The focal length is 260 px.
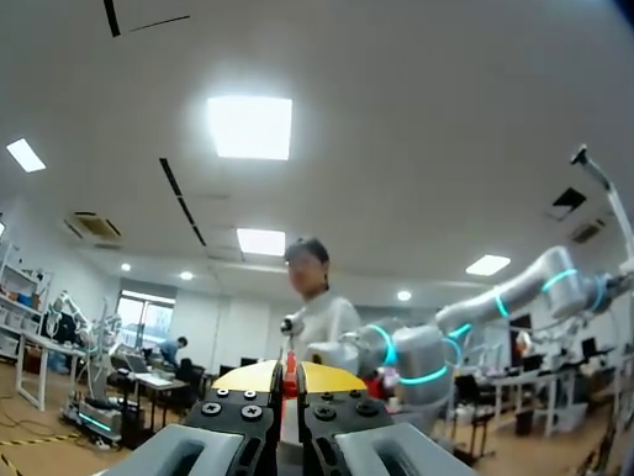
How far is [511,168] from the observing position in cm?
193.6

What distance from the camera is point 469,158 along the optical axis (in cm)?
193.6

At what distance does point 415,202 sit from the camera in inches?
99.94

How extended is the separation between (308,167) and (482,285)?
4507 millimetres

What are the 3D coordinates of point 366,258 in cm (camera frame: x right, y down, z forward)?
(71.0, 28.4, 365.9)

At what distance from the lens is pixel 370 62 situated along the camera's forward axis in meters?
1.318

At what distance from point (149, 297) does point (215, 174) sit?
13.389 ft

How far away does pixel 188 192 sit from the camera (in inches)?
95.68

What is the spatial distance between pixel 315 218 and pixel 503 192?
2.135 metres

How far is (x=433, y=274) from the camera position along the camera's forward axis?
13.742ft

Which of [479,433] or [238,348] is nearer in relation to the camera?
[479,433]

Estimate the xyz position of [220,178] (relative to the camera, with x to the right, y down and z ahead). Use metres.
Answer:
(-0.887, -0.564, 2.265)

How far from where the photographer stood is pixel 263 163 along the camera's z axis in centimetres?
212.6

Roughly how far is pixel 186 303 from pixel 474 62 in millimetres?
5713

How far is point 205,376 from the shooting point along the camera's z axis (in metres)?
3.752

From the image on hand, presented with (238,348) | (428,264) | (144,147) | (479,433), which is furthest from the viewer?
(238,348)

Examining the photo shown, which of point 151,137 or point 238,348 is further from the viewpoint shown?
point 238,348

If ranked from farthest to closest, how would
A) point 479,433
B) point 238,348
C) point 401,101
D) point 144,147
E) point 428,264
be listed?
point 238,348 > point 428,264 > point 479,433 > point 144,147 > point 401,101

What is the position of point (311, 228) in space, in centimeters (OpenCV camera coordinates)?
(-6.3, -10.6, 301.2)

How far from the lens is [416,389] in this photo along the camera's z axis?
16.67 inches

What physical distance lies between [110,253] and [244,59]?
4.118 metres

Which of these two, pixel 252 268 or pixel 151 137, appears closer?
pixel 151 137

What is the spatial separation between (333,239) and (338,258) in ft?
1.751
